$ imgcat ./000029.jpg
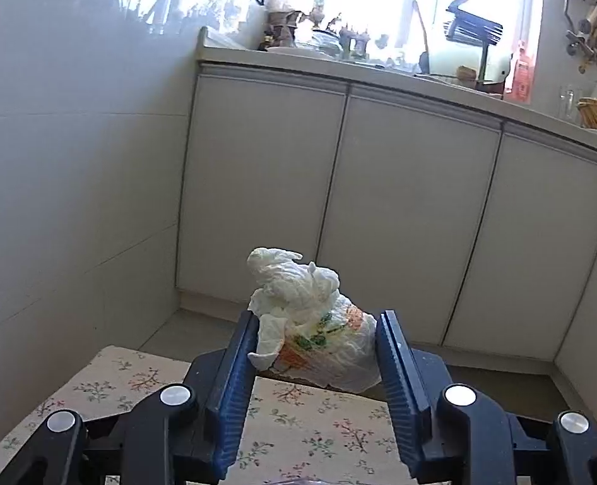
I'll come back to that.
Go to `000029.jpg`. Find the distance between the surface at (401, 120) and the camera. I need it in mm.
879 mm
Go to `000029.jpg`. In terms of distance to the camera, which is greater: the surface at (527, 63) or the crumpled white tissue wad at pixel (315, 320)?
the surface at (527, 63)
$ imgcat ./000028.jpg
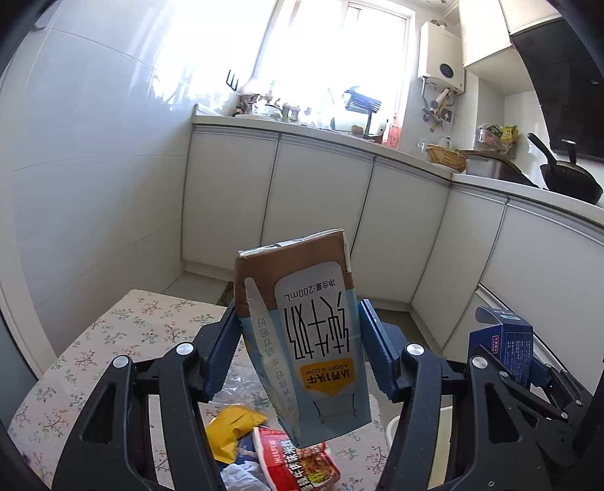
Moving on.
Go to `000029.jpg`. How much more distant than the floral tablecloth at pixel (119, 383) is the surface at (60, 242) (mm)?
115 mm
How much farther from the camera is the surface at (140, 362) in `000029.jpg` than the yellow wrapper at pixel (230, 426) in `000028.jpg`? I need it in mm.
285 mm
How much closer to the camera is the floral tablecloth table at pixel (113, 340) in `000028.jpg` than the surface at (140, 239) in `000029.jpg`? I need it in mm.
547 mm
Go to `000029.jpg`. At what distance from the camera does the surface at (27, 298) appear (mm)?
512 mm
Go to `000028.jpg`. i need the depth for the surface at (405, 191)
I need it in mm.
916 mm
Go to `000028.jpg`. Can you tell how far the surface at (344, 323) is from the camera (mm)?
101 mm
